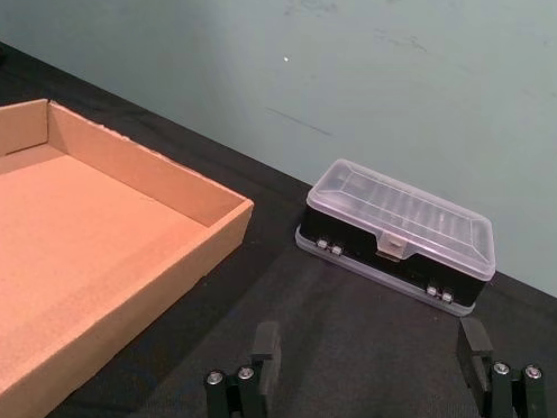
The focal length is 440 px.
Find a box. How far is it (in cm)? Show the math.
Position in the image: (385, 229)
Edges: (308, 196), (492, 275)
Size in pixels = √((492 − 308)² + (275 − 196)²) = 200 px
Real size ≈ 15.2 cm
Distance = focal length × real size ÷ size in pixels = 440 × 15.2 ÷ 200 = 33.4 cm
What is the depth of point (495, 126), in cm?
63.3
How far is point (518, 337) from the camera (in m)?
0.353
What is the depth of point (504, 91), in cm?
61.2
